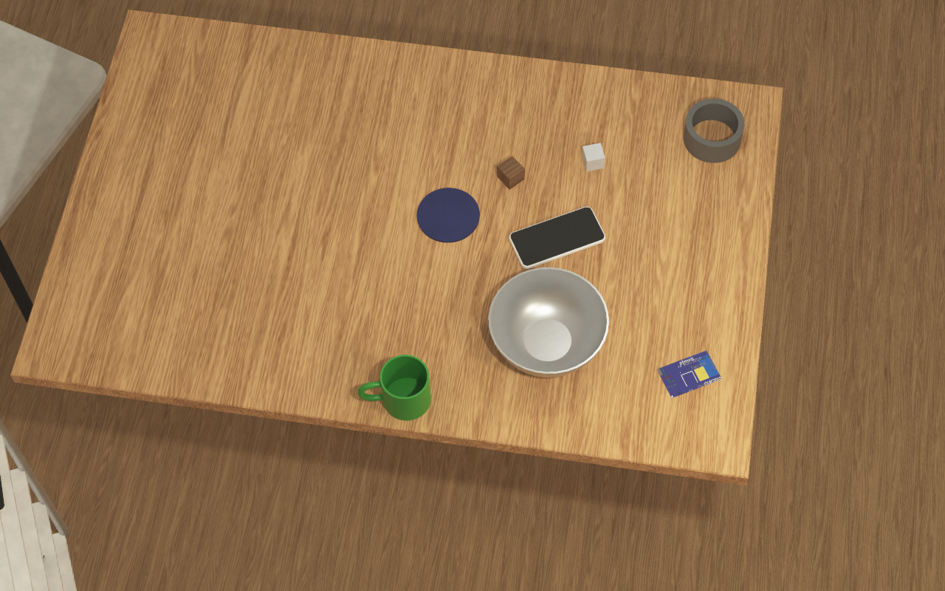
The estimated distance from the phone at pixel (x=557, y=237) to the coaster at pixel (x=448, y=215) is 0.18 metres.
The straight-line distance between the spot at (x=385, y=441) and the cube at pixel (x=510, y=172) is 0.87 metres.
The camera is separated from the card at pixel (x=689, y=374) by 2.66 metres.
